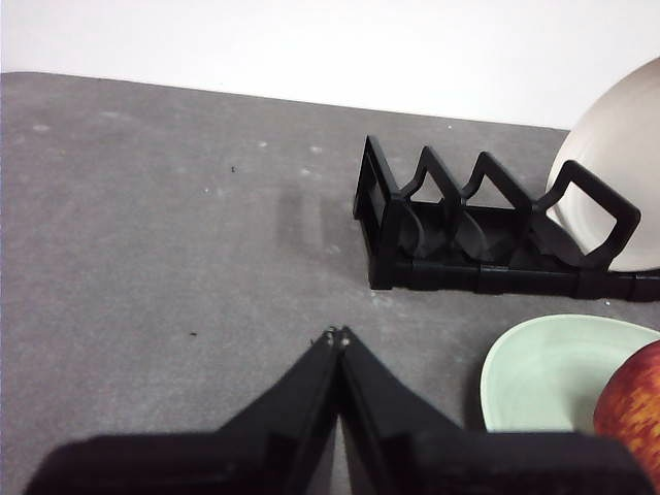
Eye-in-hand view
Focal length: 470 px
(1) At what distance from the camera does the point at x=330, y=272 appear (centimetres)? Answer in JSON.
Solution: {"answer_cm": 35.7}
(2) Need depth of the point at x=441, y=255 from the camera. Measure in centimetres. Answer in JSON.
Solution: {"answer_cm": 36.4}
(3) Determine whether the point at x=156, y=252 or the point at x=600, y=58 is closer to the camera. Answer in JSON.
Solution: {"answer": "point at x=156, y=252"}
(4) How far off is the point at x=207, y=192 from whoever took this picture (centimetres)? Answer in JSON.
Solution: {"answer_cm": 43.4}
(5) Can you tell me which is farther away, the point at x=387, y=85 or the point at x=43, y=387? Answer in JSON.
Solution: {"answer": "point at x=387, y=85"}
